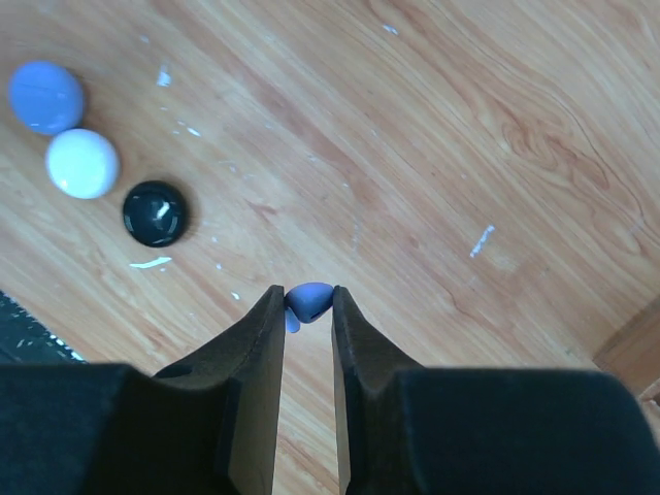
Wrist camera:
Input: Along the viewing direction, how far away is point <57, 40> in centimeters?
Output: 28.4 cm
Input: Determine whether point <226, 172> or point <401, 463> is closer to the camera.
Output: point <401, 463>
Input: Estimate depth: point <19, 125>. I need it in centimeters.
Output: 29.9 cm
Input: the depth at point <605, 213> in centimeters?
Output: 27.2 cm
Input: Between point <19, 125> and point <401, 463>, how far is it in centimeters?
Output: 37.5 cm
